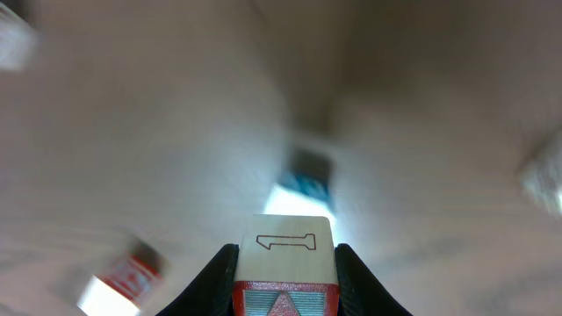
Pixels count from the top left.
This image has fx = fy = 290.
The spot at pixel (x=177, y=248) is at a depth of 20 centimetres.
Depth-wise, of the spot at pixel (x=84, y=59) and the spot at pixel (x=330, y=29), the nearer is the spot at pixel (x=330, y=29).
A straight line from the spot at pixel (x=330, y=29) to the spot at pixel (x=177, y=248) would be 17 centimetres long.
Measured from the camera, the spot at pixel (x=545, y=199) is 16 centimetres away.
distance from the spot at pixel (x=423, y=56) to the spot at pixel (x=84, y=59) is roughly 20 centimetres
